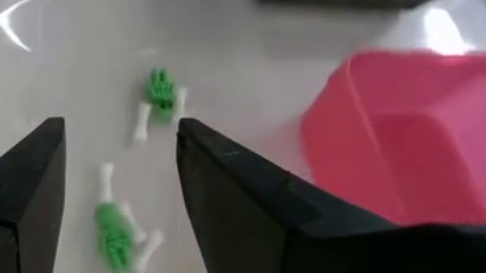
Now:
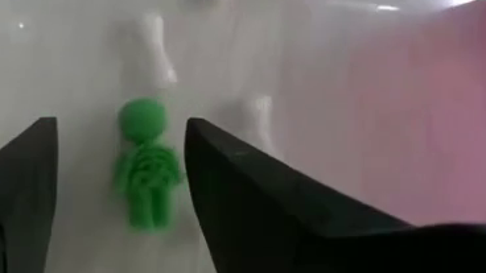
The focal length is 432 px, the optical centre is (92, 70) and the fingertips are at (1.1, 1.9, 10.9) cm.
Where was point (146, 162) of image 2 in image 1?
[112, 236]
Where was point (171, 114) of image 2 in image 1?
[119, 211]
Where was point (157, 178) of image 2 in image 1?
[120, 243]
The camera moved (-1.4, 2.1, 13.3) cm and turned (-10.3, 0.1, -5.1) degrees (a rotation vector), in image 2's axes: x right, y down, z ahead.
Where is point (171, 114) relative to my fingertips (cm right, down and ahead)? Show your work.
Same point in image 1: (119, 211)
Lens distortion: small
With the camera's turn undone = (119, 211) rotated by (10.3, -0.1, 5.1) degrees = (108, 131)
Parallax in x = 108 - 171 = -63 px
Pixels from centre = 108 - 92 = 16 px
Depth = (focal length * move right - pixels from centre * move ahead) / parallax = (432 * (-1.4) - 16 * 13.3) / (-63) = (-604.8 - 212.8) / (-63) = -817.6 / (-63) = 13.0 cm
Right of the camera = (x - centre x) * depth / focal length = (171 - 92) * 13.0 / 432 = 2.4 cm
Down from the camera = (y - centre y) * depth / focal length = (114 - 70) * 13.0 / 432 = 1.3 cm
From the fingertips = (right, down, depth) - fingertips = (2.4, 1.3, 13.0) - (1.1, 1.9, 10.9) = (1.3, -0.6, 2.1) cm
Between the fingers? no
